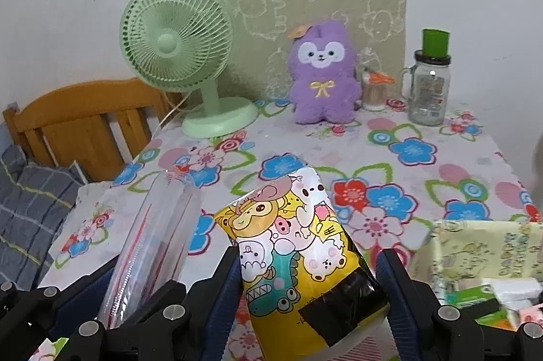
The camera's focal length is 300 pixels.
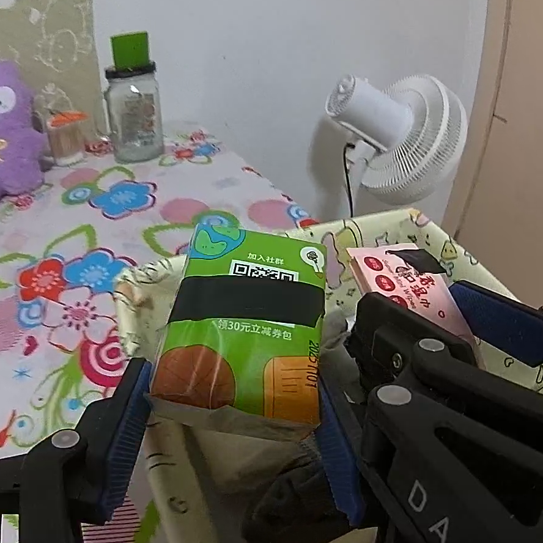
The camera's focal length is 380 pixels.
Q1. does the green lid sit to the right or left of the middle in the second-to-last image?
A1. right

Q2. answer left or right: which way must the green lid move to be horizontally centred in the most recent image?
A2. right

